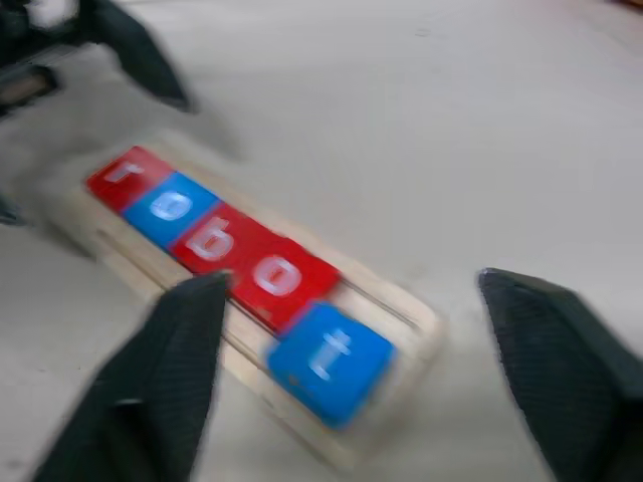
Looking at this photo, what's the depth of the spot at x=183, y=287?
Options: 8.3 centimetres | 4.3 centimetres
8.3 centimetres
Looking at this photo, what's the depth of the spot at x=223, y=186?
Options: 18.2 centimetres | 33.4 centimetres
18.2 centimetres
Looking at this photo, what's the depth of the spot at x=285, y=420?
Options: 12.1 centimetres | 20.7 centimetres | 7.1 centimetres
12.1 centimetres
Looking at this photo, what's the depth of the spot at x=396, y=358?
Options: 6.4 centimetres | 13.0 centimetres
13.0 centimetres
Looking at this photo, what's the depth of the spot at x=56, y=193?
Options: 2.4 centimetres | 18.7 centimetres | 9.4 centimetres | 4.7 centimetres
18.7 centimetres
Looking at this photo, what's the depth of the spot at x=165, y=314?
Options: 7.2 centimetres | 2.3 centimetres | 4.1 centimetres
7.2 centimetres
